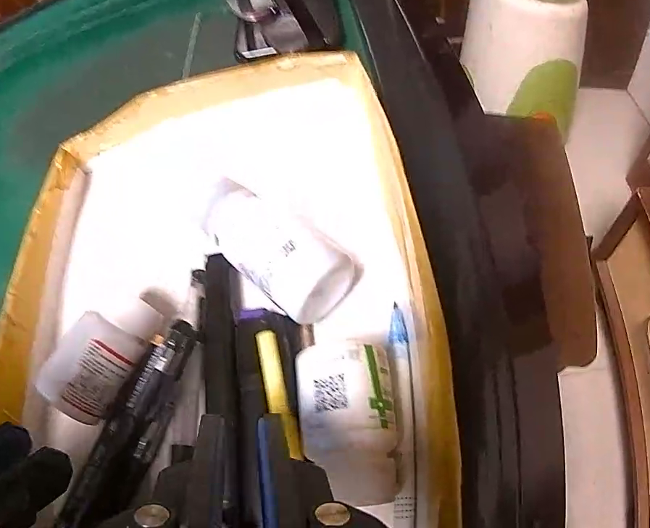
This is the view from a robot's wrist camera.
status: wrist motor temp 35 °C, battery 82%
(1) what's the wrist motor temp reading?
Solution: 35 °C
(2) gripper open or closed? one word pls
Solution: Open
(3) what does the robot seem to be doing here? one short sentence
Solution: It seems to be reaching in to pick an item from a tray of pens and bottles.
(4) ok so the spot at [525, 33] and the blue pen at [402, 366], which one is further away from the camera in this shot
Solution: spot at [525, 33]
(5) Depth-wise, pixel [101, 519] or pixel [243, 80]: which comes first?
Solution: pixel [101, 519]
(6) How far apart are the spot at [525, 33] and the blue pen at [402, 366] in real space, point to point, in centimetres? Digits only.
Solution: 89.5
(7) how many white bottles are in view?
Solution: There are three white bottles.
